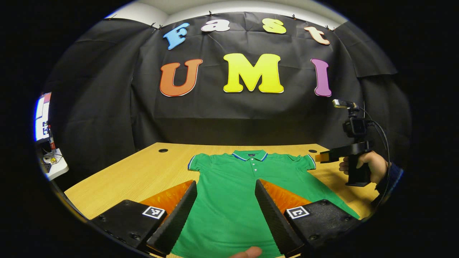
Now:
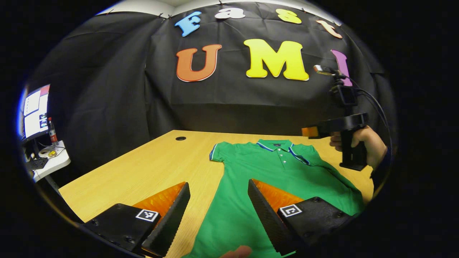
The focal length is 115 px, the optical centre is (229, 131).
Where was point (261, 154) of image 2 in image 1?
[234, 164]
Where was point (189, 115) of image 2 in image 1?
[171, 128]
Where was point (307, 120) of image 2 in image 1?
[281, 131]
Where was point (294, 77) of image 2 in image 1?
[269, 90]
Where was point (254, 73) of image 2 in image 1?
[230, 88]
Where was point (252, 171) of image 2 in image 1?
[225, 179]
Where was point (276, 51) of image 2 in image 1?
[253, 65]
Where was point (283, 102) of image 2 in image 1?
[257, 115]
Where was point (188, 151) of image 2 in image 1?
[169, 161]
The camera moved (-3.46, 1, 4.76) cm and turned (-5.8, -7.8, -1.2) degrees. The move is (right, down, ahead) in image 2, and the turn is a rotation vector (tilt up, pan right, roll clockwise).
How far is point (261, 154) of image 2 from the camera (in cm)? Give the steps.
Match in image 1: (234, 164)
Lens distortion: too large to triangulate
Estimated depth ≈ 37.7 cm
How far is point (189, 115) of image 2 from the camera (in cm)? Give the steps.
Match in image 1: (171, 128)
Lens distortion: too large to triangulate
Estimated depth ≈ 62.3 cm
